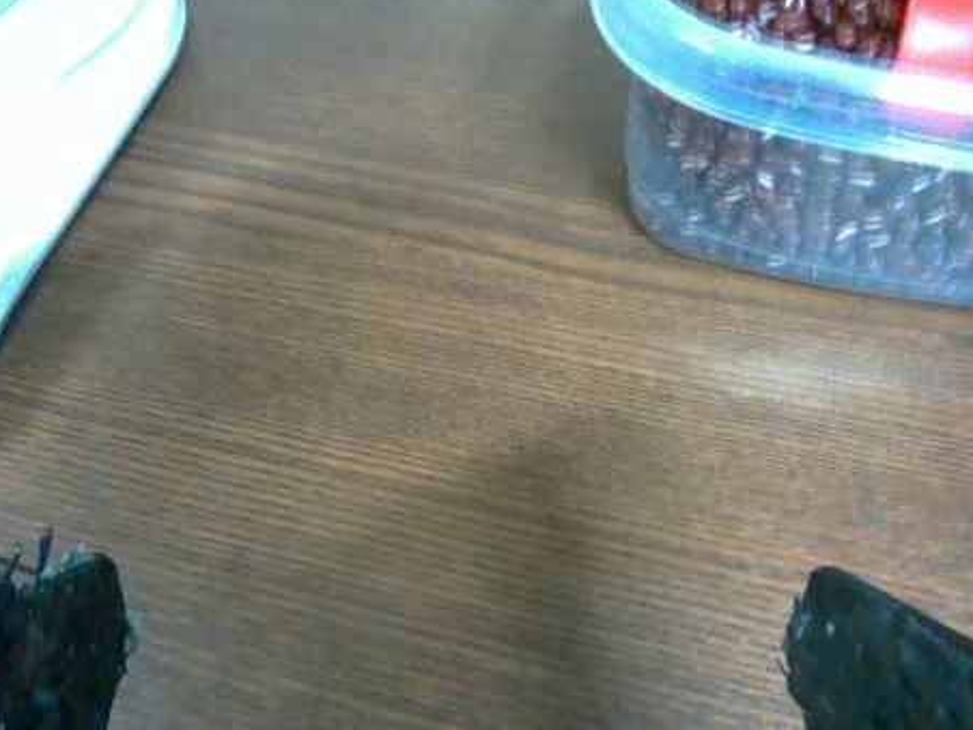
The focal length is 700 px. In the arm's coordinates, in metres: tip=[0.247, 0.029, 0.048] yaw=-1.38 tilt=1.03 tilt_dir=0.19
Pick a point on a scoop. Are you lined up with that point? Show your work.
Scoop: at (959, 16)
Spot straight below the gripper: (468, 670)
Offset right in the image ≈ 0.115 m
Offset up in the image ≈ 0.131 m
Image right, in the arm's axes = (cos(yaw), sin(yaw)) = (cos(-1.38), sin(-1.38)) = (0.190, -0.982)
Image up, in the arm's axes = (-sin(yaw), cos(yaw)) = (0.982, 0.190)
Move = offset right * image right + offset up * image up = 0.115 * (0.190, -0.982) + 0.131 * (0.982, 0.190) = (0.150, -0.088) m
Goal = tip + move = (0.247, 0.029) + (0.150, -0.088) = (0.397, -0.059) m
Distance to move = sqrt(0.150^2 + (-0.088)^2) = 0.174 m
Lined up (within 0.02 m)? 0.174 >= 0.02, so no
